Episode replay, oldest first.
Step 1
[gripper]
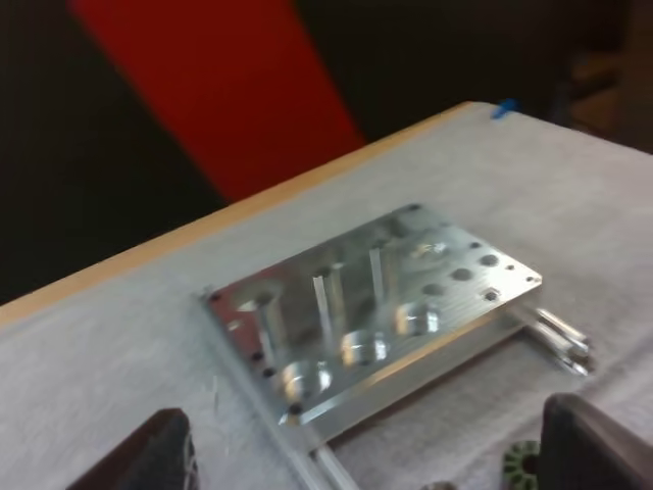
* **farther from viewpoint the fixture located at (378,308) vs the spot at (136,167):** The spot at (136,167).
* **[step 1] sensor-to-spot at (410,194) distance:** 75.3 cm.
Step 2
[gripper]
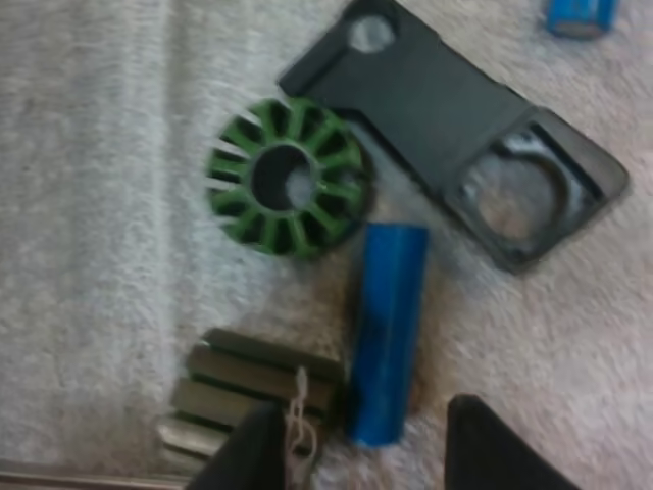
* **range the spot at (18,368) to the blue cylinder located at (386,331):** 12.2 cm.
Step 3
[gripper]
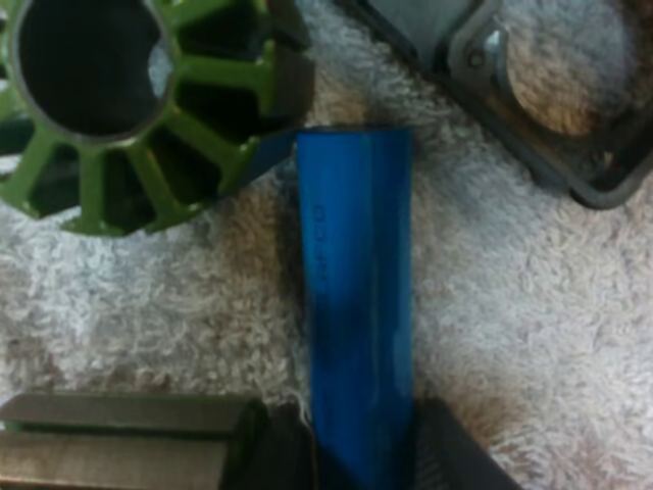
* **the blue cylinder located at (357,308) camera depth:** 7.8 cm.
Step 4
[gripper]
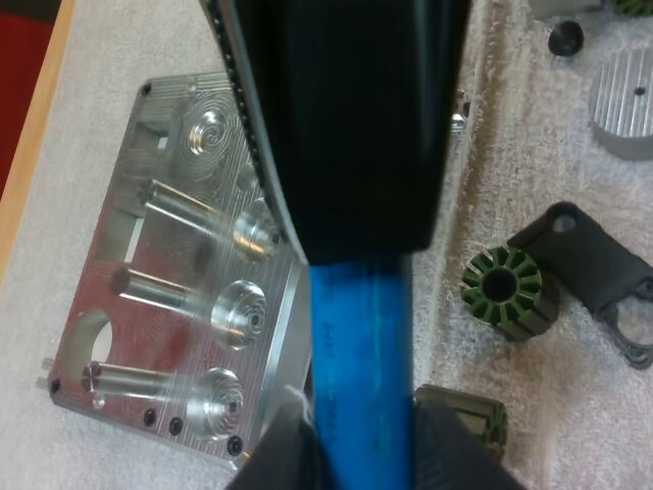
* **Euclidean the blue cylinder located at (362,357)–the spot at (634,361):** 24.1 cm.
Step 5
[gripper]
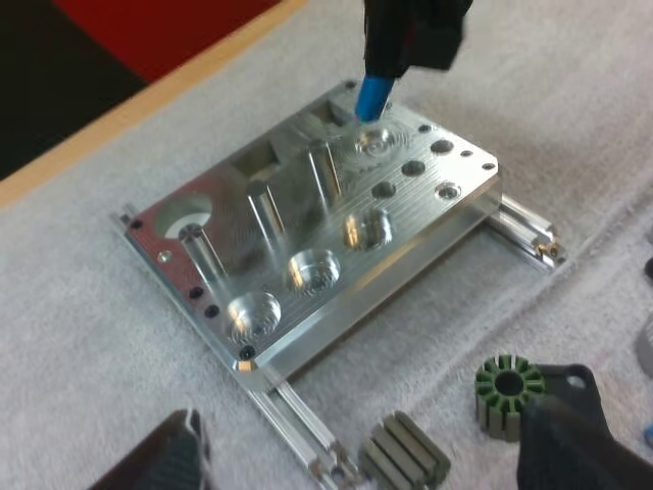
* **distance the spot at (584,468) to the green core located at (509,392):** 29.7 cm.
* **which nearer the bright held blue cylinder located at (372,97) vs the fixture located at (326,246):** The bright held blue cylinder.
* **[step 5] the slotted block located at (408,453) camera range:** 35.3 cm.
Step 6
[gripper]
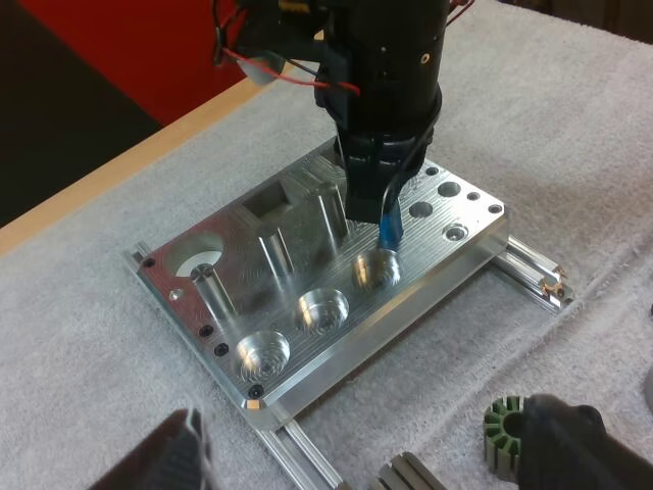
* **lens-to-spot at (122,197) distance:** 64.1 cm.
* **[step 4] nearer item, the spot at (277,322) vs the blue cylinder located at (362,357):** The blue cylinder located at (362,357).
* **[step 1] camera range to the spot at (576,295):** 56.2 cm.
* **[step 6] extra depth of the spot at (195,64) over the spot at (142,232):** 43.0 cm.
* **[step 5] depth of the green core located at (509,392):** 36.4 cm.
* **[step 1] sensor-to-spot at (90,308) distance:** 66.0 cm.
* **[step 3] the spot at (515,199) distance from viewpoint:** 10.1 cm.
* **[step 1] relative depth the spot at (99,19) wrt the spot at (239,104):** -18.0 cm.
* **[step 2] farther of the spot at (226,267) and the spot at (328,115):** The spot at (226,267).
